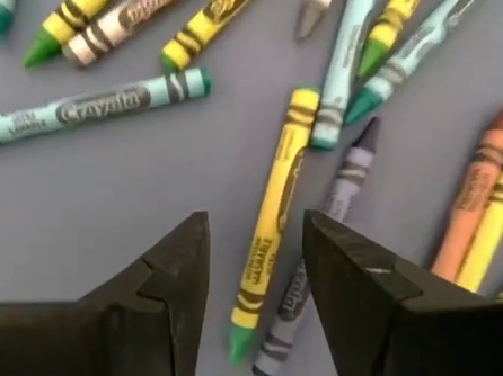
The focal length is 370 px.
closest to fingertips between the orange crayon at x=493, y=150 and the yellow-green crayon at x=305, y=98 ... The yellow-green crayon.
